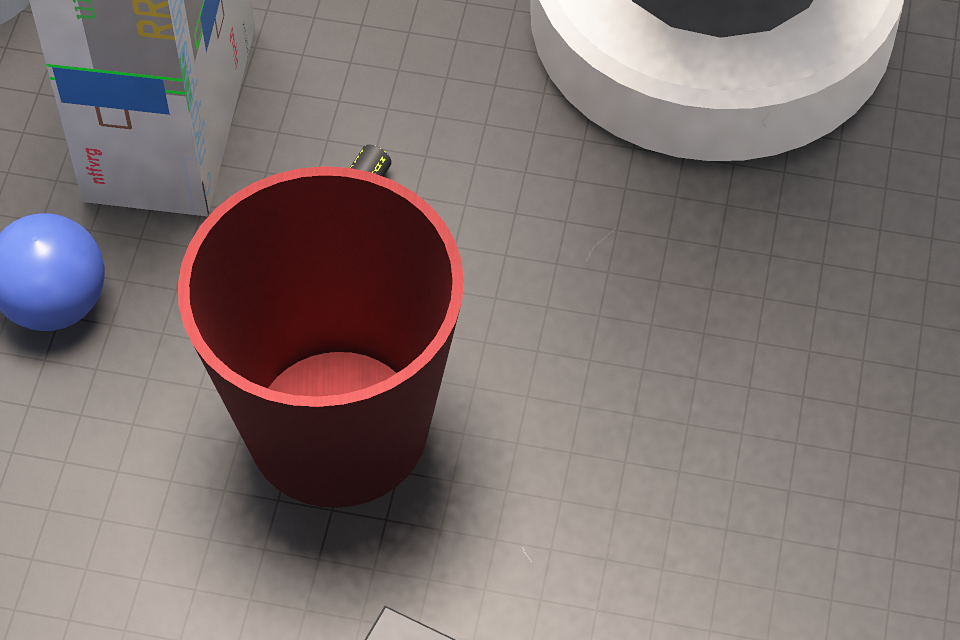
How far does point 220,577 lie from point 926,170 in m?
0.258

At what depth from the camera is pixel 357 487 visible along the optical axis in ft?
2.118

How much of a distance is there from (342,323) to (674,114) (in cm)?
12.3

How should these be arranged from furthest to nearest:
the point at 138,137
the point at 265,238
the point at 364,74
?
the point at 364,74, the point at 138,137, the point at 265,238

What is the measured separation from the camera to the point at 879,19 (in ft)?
2.325

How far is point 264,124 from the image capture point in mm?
732

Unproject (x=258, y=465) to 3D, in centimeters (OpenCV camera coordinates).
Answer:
(-6.4, 4.2, 65.7)

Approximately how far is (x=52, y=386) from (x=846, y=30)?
26.7 centimetres

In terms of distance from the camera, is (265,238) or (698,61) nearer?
(265,238)

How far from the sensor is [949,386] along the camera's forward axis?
0.679 m

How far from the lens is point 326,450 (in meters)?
0.615

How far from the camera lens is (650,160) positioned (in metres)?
0.724

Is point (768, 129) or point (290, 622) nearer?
point (290, 622)

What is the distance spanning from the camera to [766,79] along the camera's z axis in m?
0.696

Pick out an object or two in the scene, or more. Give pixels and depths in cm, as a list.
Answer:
- ball [48,272]: 66.4 cm

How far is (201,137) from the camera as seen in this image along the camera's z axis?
688 mm

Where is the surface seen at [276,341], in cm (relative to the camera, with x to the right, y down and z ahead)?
(-6.0, 0.6, 66.7)

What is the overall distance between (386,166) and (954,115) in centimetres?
18.4
